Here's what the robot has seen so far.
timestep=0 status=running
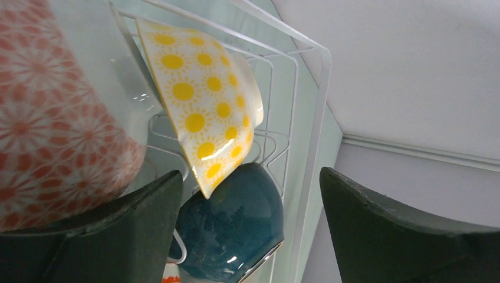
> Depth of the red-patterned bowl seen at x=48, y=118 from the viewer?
Approx. 64mm
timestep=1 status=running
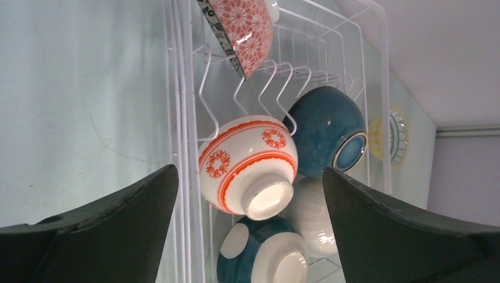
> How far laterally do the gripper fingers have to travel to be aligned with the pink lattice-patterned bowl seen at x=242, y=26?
Left 5mm
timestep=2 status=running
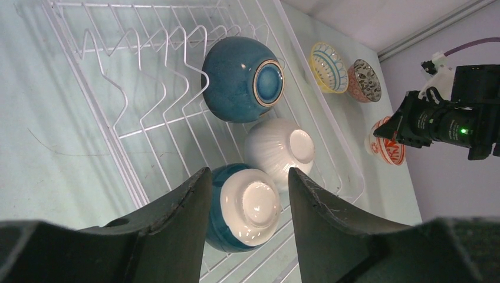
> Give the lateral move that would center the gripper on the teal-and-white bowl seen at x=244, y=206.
Left 5mm
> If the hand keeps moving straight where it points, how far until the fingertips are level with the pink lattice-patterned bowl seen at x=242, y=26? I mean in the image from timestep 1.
Approx. 111mm
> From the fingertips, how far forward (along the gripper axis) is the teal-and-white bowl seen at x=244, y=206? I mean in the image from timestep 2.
Approx. 46mm
